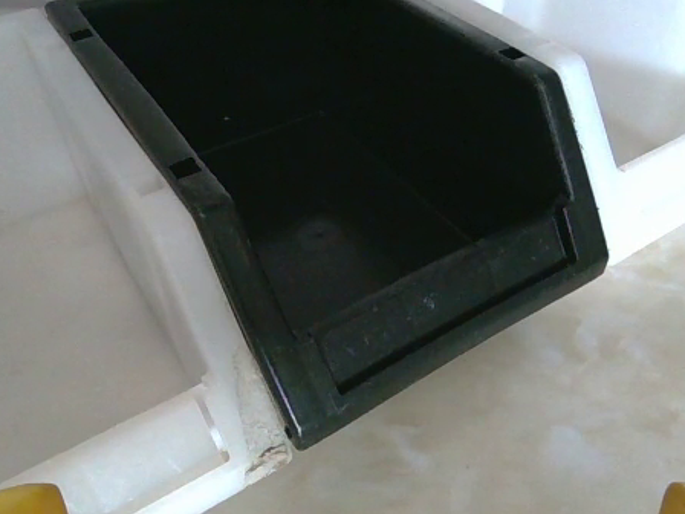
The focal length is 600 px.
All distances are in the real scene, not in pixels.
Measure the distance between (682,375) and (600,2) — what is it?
187 mm

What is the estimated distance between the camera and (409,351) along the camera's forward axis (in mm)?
170

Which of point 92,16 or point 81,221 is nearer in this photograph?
point 92,16

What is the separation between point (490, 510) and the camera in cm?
16.8

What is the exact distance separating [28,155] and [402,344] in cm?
18.3

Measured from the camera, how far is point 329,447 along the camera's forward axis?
18.4cm

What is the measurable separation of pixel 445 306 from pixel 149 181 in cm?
8.8

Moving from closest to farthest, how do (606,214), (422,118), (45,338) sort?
(606,214) < (45,338) < (422,118)

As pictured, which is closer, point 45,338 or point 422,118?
point 45,338

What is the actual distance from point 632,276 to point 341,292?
0.376 ft

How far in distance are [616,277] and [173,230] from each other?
17.2cm

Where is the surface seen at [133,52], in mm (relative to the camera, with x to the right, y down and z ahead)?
(-81, -79, 240)

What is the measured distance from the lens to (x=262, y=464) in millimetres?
152

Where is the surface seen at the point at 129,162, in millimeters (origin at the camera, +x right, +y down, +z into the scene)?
(-56, -25, 161)

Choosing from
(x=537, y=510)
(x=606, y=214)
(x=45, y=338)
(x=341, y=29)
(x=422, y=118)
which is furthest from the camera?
(x=341, y=29)

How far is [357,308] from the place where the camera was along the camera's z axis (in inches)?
6.46

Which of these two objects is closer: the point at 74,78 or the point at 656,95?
the point at 74,78

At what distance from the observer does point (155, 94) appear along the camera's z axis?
0.256 metres

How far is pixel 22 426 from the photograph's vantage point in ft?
0.626

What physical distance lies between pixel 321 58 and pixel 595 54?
13.9 centimetres

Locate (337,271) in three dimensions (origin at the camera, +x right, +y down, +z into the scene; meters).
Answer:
(-0.002, 0.006, 0.237)

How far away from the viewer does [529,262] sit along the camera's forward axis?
187mm

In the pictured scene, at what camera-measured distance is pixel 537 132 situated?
190 mm
